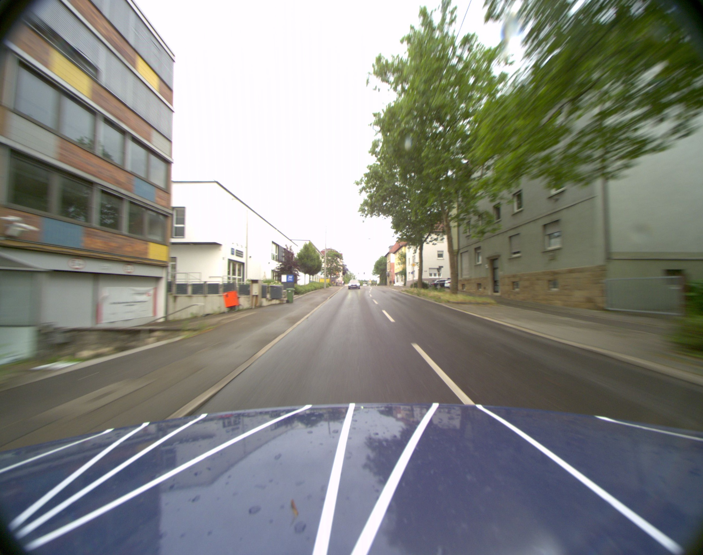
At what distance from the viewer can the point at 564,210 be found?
529 inches

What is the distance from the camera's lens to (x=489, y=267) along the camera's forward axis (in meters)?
21.0

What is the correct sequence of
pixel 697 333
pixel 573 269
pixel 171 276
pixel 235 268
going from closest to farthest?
1. pixel 697 333
2. pixel 573 269
3. pixel 171 276
4. pixel 235 268

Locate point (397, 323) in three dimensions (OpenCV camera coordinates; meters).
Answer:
(1.60, 1.57, 8.89)

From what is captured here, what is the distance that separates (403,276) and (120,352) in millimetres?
50656

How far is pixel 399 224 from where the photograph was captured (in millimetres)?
23187

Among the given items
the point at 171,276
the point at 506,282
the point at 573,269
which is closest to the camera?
the point at 573,269

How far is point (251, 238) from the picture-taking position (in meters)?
27.8

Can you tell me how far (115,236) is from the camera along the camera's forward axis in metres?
12.0

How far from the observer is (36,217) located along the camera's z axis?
906cm

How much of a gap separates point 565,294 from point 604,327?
6.10 m

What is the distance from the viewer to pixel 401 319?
9.79 m

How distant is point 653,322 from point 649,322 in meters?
0.09

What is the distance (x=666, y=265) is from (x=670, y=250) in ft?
2.68

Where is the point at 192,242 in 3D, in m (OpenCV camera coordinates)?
(-13.34, -3.14, 20.56)

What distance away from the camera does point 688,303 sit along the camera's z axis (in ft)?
28.3

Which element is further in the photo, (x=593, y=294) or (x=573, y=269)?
(x=573, y=269)

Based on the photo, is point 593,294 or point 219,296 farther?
point 219,296

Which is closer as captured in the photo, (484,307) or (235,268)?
(484,307)

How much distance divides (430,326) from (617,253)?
35.0ft

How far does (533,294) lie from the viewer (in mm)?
15798

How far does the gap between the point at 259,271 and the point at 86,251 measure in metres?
19.4

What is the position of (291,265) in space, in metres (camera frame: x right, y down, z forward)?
(-7.40, -1.75, 29.74)
